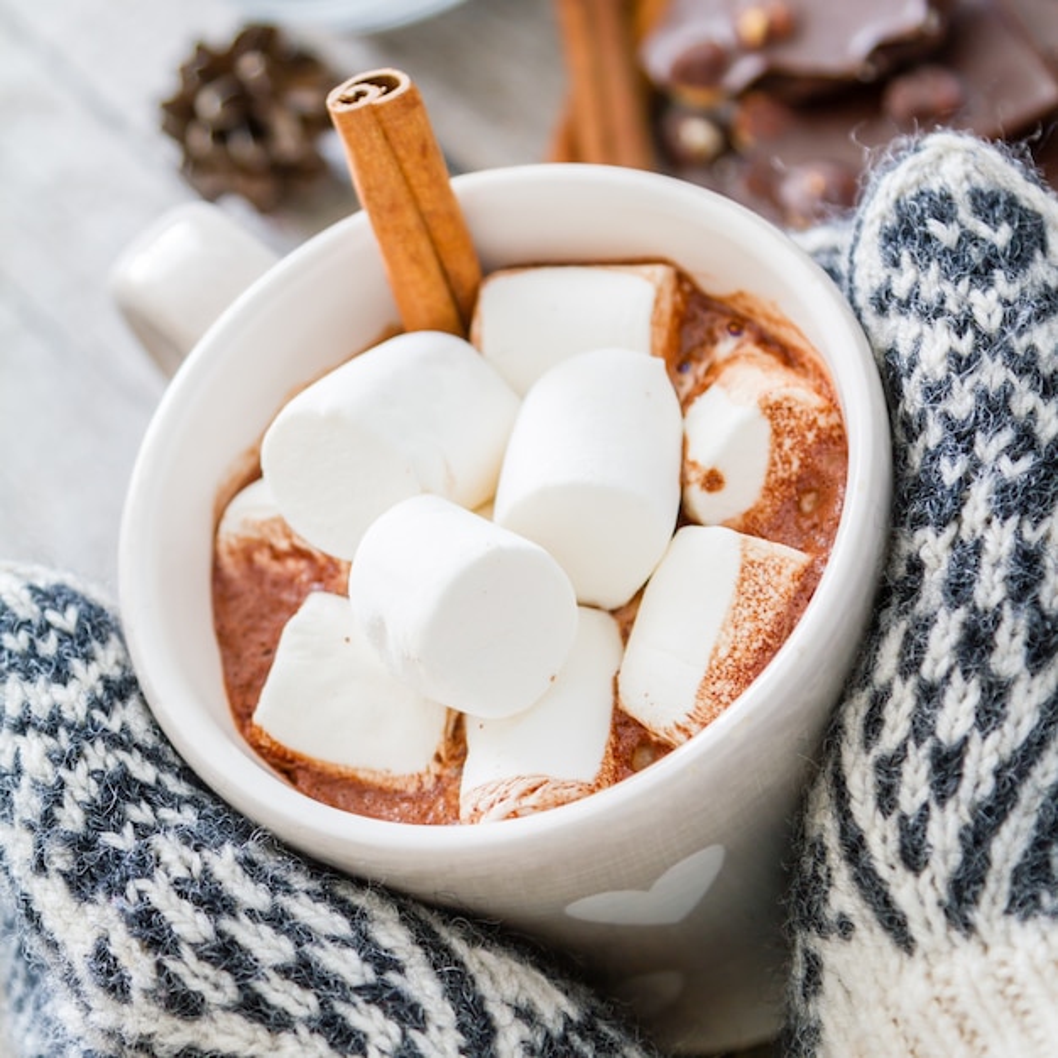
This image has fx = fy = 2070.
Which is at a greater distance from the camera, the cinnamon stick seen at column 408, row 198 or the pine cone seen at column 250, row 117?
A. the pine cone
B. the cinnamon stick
A
